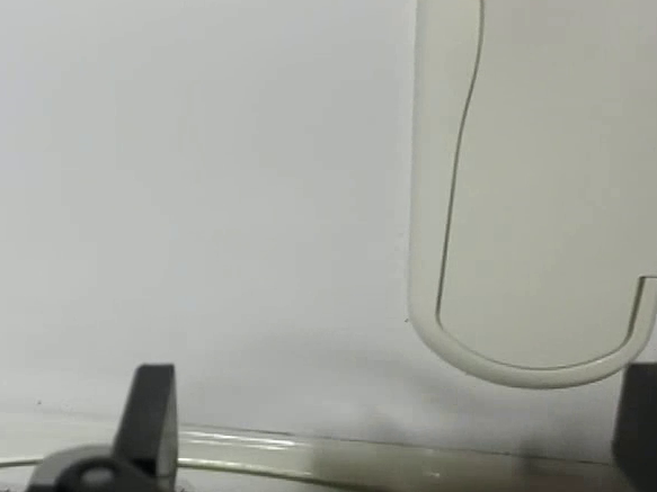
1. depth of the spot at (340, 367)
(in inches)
17.3 inches
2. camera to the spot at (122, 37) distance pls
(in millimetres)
382 millimetres
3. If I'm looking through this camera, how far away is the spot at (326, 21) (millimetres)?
375 millimetres
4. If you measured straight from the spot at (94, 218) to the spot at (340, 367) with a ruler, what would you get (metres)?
0.151 metres
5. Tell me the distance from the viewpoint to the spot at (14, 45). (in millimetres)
385 millimetres
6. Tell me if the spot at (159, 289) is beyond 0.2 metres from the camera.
yes
